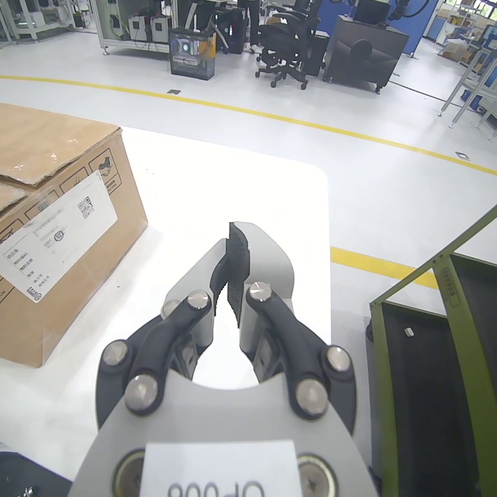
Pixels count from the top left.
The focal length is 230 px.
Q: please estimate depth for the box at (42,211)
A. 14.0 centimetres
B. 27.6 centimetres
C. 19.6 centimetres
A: C
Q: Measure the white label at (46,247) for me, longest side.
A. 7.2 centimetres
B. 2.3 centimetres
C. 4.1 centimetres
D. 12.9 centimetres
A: D
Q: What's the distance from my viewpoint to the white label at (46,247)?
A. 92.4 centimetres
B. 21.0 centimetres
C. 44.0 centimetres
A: B
